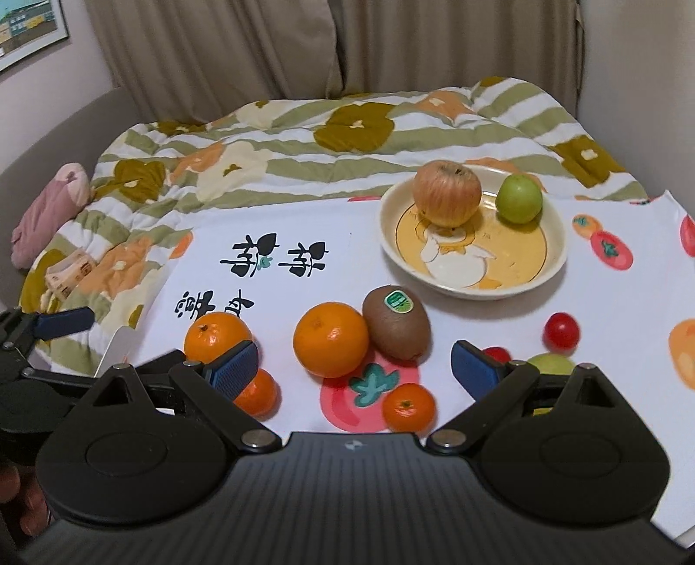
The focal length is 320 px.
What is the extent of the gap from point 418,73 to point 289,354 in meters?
1.300

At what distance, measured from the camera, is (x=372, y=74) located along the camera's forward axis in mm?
1174

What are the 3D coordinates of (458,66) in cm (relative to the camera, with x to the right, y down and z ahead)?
(44.6, -84.1, 110.6)

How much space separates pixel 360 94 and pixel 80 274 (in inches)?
46.83

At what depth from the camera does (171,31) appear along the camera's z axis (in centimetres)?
100.2

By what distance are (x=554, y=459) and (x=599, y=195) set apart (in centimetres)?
79.8

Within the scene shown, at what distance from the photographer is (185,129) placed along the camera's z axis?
1.288 m

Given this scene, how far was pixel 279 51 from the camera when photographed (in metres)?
1.055

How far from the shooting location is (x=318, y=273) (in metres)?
0.330

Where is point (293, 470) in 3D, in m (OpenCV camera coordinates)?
(-0.010, 0.035, 0.048)

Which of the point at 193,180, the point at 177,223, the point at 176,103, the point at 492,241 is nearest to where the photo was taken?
the point at 492,241

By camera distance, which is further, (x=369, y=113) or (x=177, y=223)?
(x=369, y=113)

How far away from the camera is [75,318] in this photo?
0.173 m

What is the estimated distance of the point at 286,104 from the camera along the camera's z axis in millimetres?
1133

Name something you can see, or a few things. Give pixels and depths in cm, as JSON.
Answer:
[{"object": "plate", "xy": [555, 270], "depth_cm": 23.9}, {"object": "pale green fruit", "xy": [551, 364], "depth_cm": 17.0}, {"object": "small mandarin", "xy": [258, 391], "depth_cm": 22.2}]

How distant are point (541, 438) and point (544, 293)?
0.260 metres

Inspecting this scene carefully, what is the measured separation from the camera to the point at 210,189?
0.879 metres

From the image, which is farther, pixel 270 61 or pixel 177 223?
pixel 270 61
